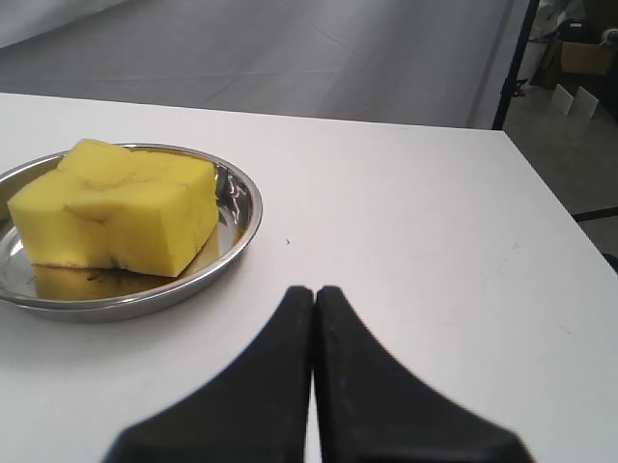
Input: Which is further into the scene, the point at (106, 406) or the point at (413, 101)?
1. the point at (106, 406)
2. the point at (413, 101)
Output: 2
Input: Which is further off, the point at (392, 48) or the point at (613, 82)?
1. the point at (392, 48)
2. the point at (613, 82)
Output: 2
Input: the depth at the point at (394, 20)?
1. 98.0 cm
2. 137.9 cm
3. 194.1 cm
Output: 1
